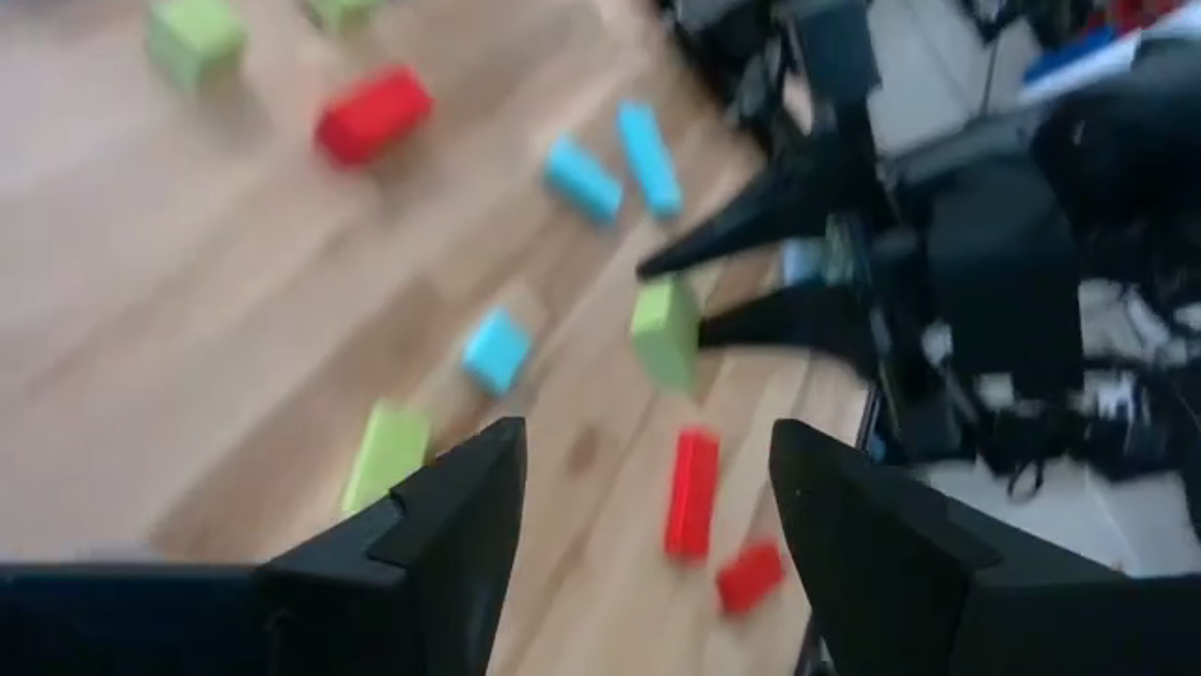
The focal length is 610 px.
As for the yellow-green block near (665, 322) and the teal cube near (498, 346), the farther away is the teal cube.
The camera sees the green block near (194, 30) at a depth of 277 mm.
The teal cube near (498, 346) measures 32 mm across.
